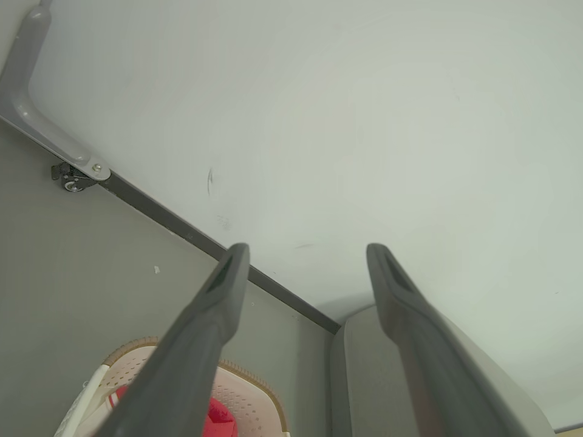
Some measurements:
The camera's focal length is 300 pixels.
1. What distance is the spot at pixel (268, 261) from the camera at?
Approx. 74.2 centimeters
2. Tell me the distance between the camera and the spot at pixel (392, 75).
Approx. 45.7 centimeters
3. depth from camera for the spot at pixel (193, 231)
Approx. 69.1 centimeters
